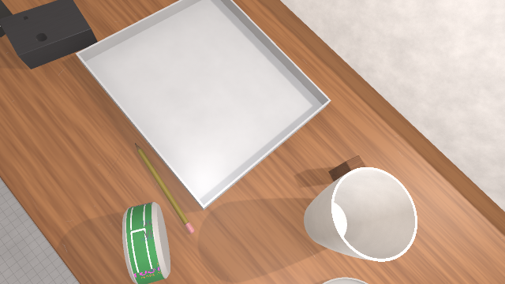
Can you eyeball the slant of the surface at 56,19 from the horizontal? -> 0°.
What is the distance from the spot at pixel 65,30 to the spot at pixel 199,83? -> 19.9 cm.
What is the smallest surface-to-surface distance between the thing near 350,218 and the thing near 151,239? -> 17.0 cm.
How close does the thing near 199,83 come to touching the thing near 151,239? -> 4.0 cm.
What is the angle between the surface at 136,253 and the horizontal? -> 14°.
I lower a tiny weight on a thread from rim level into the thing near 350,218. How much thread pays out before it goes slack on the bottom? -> 12.3 cm.
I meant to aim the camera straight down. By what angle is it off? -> 22°.
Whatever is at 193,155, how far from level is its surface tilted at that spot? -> 0°.
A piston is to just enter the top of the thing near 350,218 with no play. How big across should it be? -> 8.9 cm.
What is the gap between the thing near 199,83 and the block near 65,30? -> 1.8 cm.
